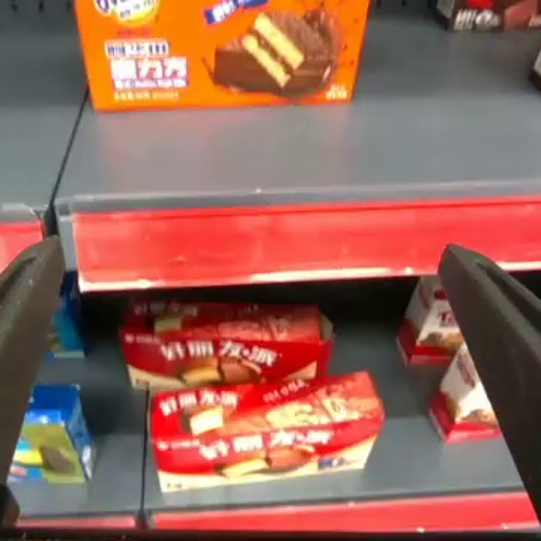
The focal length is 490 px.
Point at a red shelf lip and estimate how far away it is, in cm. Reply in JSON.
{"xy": [314, 241], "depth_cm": 22.7}
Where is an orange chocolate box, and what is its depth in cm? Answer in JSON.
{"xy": [250, 433], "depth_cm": 44.0}
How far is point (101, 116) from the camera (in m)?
0.286
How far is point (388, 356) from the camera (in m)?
0.602
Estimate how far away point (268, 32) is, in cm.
26.3
